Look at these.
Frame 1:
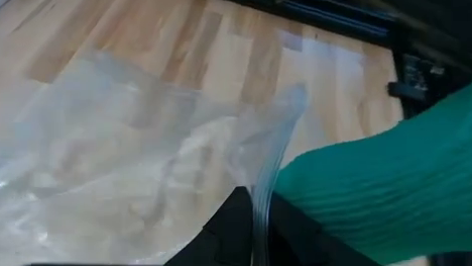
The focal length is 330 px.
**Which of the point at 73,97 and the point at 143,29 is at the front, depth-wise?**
point at 73,97

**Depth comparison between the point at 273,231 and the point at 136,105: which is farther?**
point at 136,105

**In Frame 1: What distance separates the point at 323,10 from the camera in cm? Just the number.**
60

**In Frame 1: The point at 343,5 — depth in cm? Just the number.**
61

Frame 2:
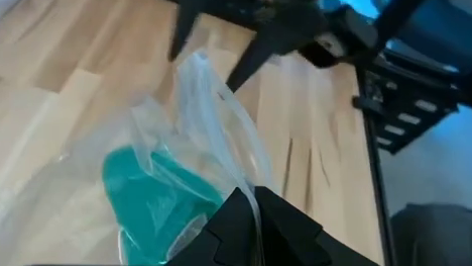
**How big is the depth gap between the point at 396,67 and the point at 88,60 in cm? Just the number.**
22

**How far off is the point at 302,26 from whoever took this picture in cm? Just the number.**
21

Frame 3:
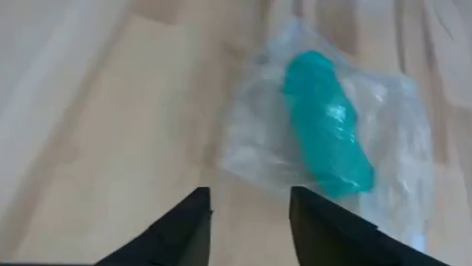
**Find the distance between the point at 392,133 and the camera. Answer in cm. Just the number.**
30

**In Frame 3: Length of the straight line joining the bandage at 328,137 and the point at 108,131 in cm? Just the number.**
16

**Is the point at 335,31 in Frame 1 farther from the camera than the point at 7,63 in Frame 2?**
Yep.

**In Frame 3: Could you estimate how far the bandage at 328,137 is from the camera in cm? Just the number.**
23

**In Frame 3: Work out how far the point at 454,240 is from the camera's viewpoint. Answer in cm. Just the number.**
25

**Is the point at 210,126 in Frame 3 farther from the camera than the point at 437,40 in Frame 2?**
Nope.

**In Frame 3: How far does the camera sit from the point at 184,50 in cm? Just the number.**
29

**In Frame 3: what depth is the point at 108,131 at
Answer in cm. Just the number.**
24

